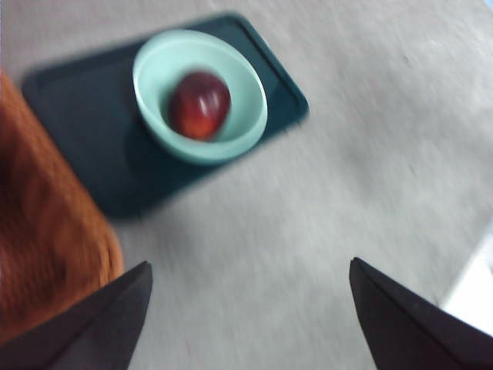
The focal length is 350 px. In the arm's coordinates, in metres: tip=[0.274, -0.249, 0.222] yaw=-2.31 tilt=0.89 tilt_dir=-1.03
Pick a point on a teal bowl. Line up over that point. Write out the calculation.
Teal bowl: at (172, 54)
Spot straight below the gripper: (176, 329)
Offset right in the image ≈ -0.035 m
Offset up in the image ≈ 0.242 m
Image right, in the arm's axes = (cos(yaw), sin(yaw)) = (cos(-2.31), sin(-2.31)) = (-0.674, -0.739)
Image up, in the arm's axes = (-sin(yaw), cos(yaw)) = (0.739, -0.674)
Move = offset right · image right + offset up · image up = -0.035 · (-0.674, -0.739) + 0.242 · (0.739, -0.674) = (0.202, -0.137) m
New position = tip + move = (0.274, -0.249) + (0.202, -0.137) = (0.476, -0.386) m
Distance to move = √(0.202² + (-0.137)²) = 0.244 m
Lined up already (within 0.02 m)? 0.244 ≥ 0.02, so no
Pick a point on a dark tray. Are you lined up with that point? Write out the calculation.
Dark tray: at (81, 99)
Spot straight below the gripper: (176, 329)
Offset right in the image ≈ -0.109 m
Offset up in the image ≈ 0.195 m
Image right, in the arm's axes = (cos(yaw), sin(yaw)) = (cos(-2.31), sin(-2.31)) = (-0.674, -0.739)
Image up, in the arm's axes = (-sin(yaw), cos(yaw)) = (0.739, -0.674)
Move = offset right · image right + offset up · image up = -0.109 · (-0.674, -0.739) + 0.195 · (0.739, -0.674) = (0.218, -0.051) m
New position = tip + move = (0.274, -0.249) + (0.218, -0.051) = (0.492, -0.300) m
Distance to move = √(0.218² + (-0.051)²) = 0.224 m
Lined up (within 0.02 m)? 0.224 ≥ 0.02, so no
